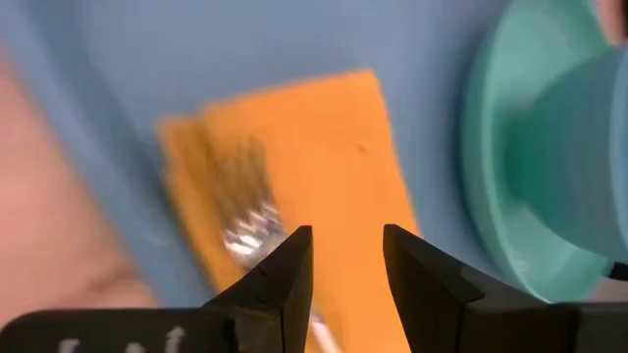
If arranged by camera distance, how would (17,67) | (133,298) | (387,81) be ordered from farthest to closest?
(387,81), (133,298), (17,67)

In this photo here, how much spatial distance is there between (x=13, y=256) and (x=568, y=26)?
39.6cm

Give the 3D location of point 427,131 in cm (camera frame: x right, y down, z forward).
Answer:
(7.1, -3.1, 20.3)

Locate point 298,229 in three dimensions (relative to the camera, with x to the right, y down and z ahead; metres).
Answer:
(-0.006, 0.016, 0.103)

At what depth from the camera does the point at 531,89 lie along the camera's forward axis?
25.5 cm

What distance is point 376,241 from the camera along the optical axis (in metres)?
0.17

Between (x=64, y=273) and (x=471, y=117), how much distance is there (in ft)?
0.76

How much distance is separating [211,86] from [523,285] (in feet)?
0.85

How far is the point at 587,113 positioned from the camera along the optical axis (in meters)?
0.19

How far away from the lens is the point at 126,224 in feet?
0.40

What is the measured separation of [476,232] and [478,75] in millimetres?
113

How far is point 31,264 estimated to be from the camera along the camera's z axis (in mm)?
113

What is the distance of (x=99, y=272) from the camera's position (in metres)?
0.12

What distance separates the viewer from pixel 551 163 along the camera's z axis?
0.712ft

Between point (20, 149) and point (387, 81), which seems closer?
point (20, 149)

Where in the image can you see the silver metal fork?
(247,235)

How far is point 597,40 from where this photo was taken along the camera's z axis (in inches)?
11.13

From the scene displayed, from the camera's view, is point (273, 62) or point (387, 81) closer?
point (273, 62)
